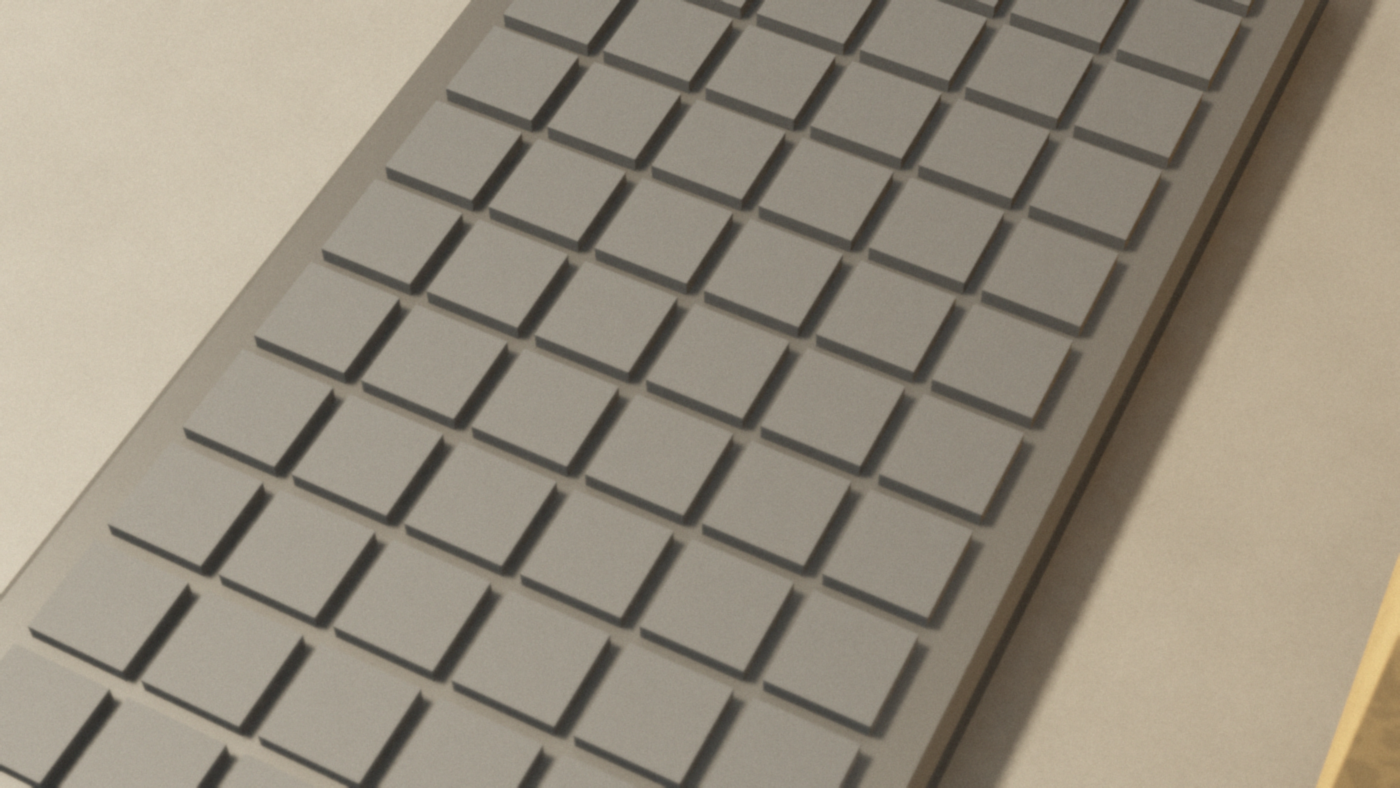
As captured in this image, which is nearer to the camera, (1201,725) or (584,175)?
(1201,725)

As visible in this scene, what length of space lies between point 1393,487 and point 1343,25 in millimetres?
98

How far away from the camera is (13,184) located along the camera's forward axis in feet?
1.325

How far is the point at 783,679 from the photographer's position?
0.326m

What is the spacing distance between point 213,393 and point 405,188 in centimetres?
5.0

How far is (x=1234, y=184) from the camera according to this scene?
15.50 inches

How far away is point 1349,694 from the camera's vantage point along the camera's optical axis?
1.122 feet

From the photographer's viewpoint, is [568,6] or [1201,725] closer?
[1201,725]

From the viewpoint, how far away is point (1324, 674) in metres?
0.345

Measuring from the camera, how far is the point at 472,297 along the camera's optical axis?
36.6 centimetres

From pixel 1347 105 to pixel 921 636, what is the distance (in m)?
0.139

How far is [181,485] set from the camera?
0.346 m

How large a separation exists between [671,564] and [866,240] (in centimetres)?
6.7

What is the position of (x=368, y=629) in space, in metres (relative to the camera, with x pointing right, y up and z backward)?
(-0.046, -0.033, -0.332)

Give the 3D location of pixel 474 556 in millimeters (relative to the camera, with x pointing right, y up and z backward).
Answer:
(-32, -23, -339)

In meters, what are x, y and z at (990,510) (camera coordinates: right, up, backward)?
(0.042, -0.017, -0.346)

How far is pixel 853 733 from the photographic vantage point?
1.065ft

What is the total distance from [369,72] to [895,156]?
9.7cm

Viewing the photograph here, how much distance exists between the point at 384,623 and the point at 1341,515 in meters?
0.144

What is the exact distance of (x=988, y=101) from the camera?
1.284 feet
